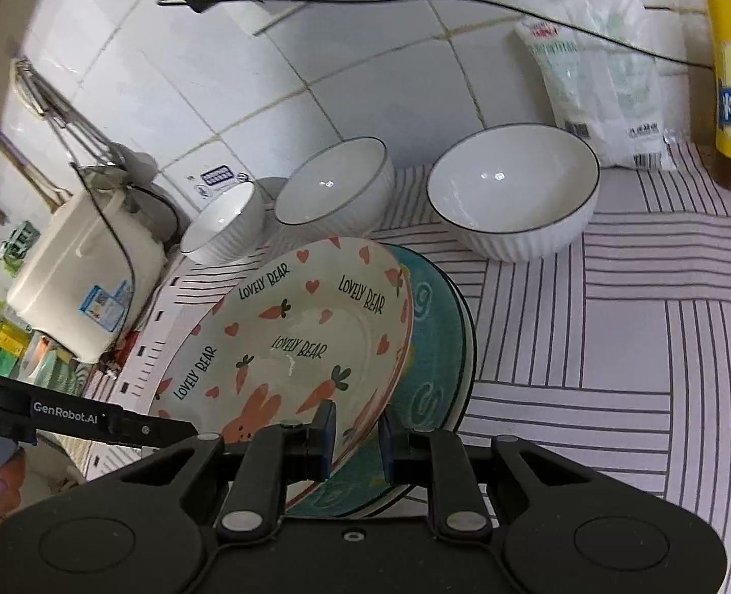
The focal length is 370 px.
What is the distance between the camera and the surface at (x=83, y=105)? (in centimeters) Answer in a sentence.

The surface at (x=83, y=105) is at a depth of 39.4 centimeters.

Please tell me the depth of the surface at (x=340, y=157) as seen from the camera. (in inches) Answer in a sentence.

Along the camera's viewing axis, the surface at (x=340, y=157) is 14.1 inches out.

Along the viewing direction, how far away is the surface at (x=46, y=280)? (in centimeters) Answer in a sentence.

The camera sees the surface at (x=46, y=280) at a depth of 38.3 centimeters.

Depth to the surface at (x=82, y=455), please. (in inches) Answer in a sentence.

From the lens, the surface at (x=82, y=455) is about 15.7 inches away.

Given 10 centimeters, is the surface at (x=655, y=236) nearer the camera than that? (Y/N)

N

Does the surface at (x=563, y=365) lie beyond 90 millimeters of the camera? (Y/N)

Y

